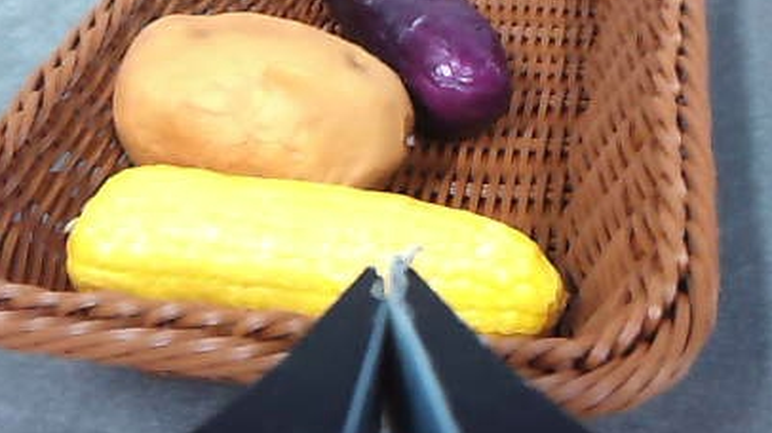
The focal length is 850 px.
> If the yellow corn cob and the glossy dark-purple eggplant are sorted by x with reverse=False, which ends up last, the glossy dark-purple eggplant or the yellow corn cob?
the glossy dark-purple eggplant
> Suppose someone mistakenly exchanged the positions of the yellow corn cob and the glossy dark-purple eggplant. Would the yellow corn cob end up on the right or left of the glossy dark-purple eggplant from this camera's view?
right
